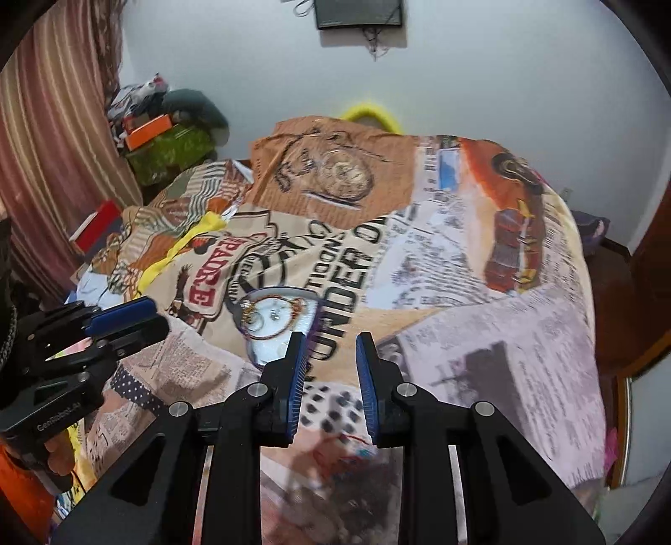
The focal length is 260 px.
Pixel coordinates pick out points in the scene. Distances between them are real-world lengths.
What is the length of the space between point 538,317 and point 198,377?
1.308ft

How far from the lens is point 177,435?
5.1cm

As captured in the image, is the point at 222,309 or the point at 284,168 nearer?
the point at 222,309

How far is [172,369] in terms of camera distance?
24.9cm

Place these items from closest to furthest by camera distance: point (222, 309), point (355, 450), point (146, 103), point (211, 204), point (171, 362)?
point (355, 450) → point (171, 362) → point (222, 309) → point (211, 204) → point (146, 103)

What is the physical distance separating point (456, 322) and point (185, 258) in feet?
1.244

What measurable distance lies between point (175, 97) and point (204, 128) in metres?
0.345

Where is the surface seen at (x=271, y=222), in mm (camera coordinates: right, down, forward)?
(-111, -110, 506)

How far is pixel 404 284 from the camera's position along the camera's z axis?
0.298 metres

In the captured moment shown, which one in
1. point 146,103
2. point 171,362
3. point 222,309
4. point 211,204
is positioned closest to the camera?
point 171,362

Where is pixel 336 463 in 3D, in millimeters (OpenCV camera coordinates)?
(7, 138, 156)

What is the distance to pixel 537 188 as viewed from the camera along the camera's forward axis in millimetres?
412

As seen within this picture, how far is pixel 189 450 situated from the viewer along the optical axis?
5.1 cm

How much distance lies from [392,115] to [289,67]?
23.39 inches

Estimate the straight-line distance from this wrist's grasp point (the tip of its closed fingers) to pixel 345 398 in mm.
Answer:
88

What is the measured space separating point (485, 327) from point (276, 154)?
0.503 meters

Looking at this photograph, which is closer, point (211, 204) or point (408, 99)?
point (211, 204)

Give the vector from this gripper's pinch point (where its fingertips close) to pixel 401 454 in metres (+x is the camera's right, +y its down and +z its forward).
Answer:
(0.055, 0.097, 0.027)

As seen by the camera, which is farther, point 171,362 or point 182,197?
point 182,197

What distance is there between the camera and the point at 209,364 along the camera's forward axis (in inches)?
10.27

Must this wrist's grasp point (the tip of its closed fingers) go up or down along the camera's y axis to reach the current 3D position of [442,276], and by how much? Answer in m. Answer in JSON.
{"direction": "up", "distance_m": 0.038}

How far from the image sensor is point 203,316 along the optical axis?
311mm

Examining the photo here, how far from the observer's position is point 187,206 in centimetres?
85.7

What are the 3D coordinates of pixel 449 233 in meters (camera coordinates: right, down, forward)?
(0.186, -0.066, 0.359)

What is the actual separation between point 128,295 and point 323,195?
583 mm

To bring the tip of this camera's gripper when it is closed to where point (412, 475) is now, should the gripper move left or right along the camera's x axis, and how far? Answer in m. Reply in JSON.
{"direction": "right", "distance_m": 0.018}

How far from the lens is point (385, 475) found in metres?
0.145
